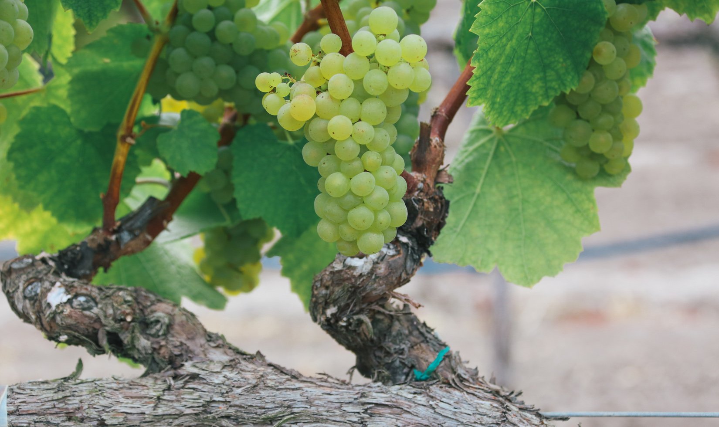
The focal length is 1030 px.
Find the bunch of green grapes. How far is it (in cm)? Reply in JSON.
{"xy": [354, 127], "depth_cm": 56.7}
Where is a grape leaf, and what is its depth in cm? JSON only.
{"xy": [517, 202], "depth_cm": 76.1}
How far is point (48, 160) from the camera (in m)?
0.77
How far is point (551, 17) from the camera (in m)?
0.64
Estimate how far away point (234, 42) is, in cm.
71.9
